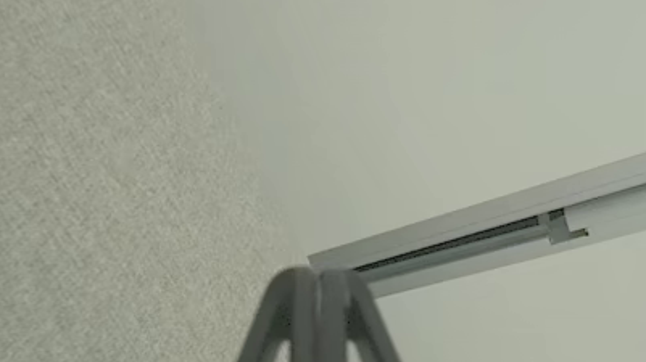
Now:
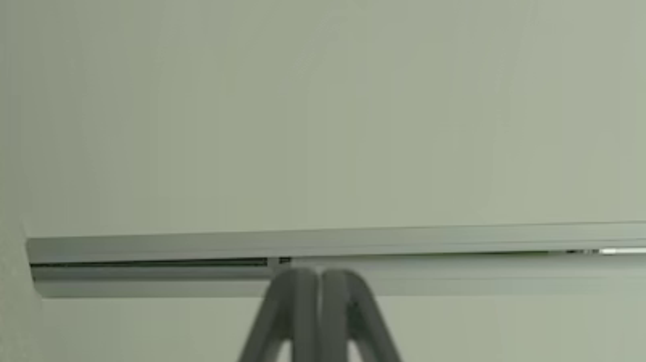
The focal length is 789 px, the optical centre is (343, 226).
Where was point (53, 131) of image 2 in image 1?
[305, 151]
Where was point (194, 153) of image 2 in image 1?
[438, 132]
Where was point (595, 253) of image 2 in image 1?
out of view
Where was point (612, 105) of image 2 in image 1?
out of view
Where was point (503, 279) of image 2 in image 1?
out of view
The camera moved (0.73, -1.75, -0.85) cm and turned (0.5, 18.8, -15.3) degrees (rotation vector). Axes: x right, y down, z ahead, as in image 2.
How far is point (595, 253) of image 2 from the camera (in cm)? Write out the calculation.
In image 1: out of view, so can't triangulate
Depth by eye: about 76.8 cm
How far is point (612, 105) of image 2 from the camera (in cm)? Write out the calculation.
In image 1: out of view, so can't triangulate
Depth by eye: about 70.2 cm
